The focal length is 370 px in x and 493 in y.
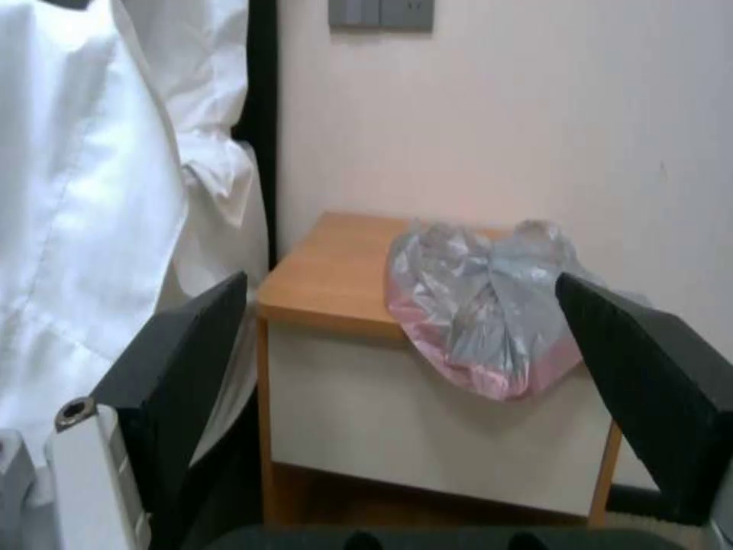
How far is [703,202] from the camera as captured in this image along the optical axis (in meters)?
0.609

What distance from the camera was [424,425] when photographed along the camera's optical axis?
0.397m

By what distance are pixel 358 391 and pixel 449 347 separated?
0.380 ft

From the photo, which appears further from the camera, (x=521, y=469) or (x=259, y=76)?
(x=259, y=76)

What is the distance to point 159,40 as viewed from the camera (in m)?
0.446

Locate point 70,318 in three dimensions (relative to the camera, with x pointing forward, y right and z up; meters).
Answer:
(0.128, -0.102, -0.012)

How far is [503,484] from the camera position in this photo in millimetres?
404

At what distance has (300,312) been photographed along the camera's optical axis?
369 millimetres

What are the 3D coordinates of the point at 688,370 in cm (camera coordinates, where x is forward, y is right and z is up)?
(7.6, 6.6, -1.5)

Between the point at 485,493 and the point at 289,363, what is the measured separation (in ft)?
0.789

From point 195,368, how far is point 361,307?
0.945 feet

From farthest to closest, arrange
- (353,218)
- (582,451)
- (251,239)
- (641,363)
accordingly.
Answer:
(353,218) → (251,239) → (582,451) → (641,363)

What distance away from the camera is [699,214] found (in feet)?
2.014

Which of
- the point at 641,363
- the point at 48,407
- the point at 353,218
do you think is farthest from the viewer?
the point at 353,218

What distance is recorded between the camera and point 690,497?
0.246 feet

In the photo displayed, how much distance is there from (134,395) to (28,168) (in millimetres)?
96

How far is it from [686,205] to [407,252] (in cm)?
53.3

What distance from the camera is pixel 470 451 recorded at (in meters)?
0.399

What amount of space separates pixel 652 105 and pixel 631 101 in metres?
0.032

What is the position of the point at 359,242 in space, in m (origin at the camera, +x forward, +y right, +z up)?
(0.552, -0.011, 0.035)

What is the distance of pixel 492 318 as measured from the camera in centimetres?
33.3

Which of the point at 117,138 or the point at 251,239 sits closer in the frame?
the point at 117,138

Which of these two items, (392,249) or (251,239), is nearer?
(392,249)
